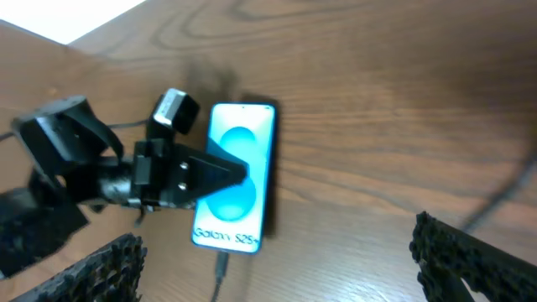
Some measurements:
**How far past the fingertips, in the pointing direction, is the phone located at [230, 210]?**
172 millimeters

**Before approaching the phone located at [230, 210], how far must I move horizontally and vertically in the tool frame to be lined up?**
left 40 millimeters / down 113 millimeters

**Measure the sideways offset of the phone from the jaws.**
left 40 millimeters

